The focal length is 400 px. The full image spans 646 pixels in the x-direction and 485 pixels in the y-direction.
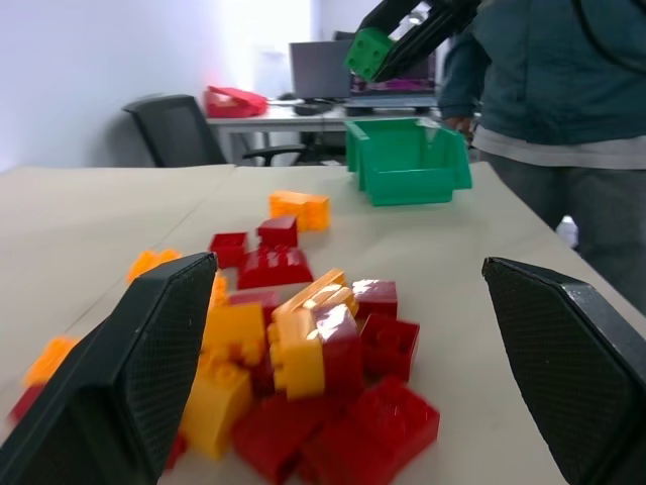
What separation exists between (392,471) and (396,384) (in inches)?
1.60

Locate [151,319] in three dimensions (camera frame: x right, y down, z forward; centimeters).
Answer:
(-2.8, 1.3, 6.6)

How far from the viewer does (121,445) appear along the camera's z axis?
0.06 m

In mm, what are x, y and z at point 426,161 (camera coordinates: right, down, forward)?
(171, -136, 657)

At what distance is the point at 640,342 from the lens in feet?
0.20

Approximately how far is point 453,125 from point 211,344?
0.89 m

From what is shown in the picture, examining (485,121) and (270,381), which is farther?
(485,121)

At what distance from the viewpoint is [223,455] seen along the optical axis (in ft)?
0.64

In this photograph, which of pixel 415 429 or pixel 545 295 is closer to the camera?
pixel 545 295

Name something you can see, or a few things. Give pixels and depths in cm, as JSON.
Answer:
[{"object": "teal bin", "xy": [409, 161], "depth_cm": 68.7}]

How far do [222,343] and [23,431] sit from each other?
0.16 meters

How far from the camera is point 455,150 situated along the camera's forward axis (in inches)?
21.31

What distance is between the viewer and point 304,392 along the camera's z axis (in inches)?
8.05

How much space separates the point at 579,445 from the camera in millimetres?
67

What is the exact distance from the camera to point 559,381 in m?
0.07

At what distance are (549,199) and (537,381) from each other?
945mm

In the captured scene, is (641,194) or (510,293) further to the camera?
(641,194)

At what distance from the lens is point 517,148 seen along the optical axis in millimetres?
878
